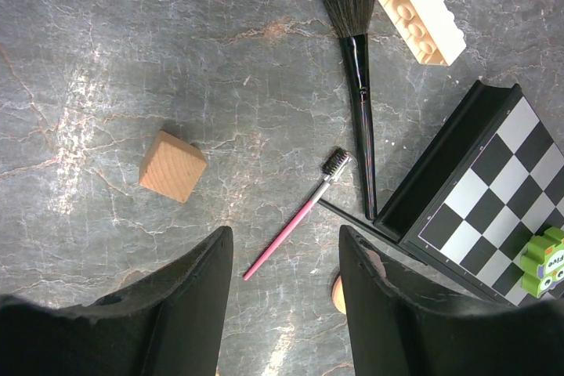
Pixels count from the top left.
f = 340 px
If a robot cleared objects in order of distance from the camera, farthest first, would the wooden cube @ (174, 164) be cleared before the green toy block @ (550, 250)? no
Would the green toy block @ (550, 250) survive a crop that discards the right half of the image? no
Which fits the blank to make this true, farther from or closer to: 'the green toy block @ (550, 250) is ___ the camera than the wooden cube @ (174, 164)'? farther from
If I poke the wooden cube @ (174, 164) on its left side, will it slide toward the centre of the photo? yes
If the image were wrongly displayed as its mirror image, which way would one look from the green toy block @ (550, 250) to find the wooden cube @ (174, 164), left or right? right
